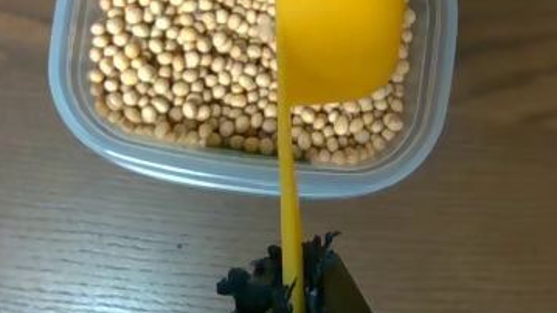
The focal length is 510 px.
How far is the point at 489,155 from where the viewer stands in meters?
0.281

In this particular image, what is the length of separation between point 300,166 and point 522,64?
0.515 feet

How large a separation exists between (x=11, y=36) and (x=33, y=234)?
0.349 ft

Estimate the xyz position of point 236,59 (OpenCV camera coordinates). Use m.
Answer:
(-0.019, -0.044, 0.225)

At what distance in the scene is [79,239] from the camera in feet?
0.896

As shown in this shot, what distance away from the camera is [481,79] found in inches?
10.96

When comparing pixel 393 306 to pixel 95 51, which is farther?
pixel 393 306

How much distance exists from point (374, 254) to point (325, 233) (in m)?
0.030

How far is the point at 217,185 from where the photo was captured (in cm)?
20.1

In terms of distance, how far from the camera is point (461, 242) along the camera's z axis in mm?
283

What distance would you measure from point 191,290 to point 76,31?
149 millimetres

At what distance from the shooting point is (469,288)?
0.933 ft

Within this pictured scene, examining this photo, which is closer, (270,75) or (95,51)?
(95,51)

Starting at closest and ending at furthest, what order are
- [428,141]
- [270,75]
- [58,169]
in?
[428,141] < [270,75] < [58,169]

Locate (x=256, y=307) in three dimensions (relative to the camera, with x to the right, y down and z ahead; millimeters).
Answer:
(-3, 23, 80)

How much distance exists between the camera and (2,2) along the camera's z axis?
26.3cm

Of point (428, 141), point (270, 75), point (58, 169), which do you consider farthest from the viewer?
point (58, 169)

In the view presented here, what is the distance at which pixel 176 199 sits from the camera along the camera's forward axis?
10.80 inches

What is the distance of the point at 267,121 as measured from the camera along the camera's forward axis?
8.81 inches

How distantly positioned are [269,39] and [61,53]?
0.088m

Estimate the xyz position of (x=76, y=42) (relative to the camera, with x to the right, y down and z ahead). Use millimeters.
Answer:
(-81, -46, 198)

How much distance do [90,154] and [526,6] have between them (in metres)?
0.256

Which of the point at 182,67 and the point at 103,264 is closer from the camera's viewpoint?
the point at 182,67
